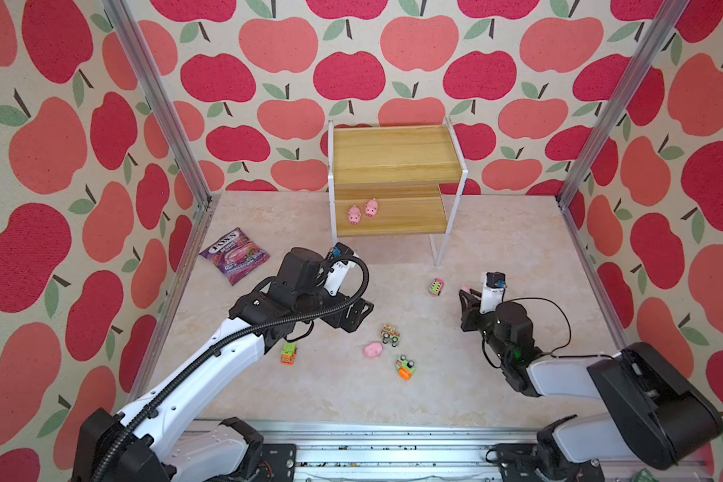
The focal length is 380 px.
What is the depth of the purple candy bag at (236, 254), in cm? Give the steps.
Actual span ≈ 11.8 cm
Endpoints: (221, 270), (251, 239)
Apparent span = sqrt((251 - 221)^2 + (270 - 239)^2) = 43 px
Depth = focal length * actual span / apparent span = 380 * 11.8 / 43 = 104.3 cm
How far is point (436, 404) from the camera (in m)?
0.83
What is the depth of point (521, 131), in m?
1.10
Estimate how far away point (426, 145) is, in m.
0.89
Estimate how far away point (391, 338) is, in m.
0.90
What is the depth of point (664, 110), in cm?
85.8
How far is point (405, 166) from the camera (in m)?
0.83
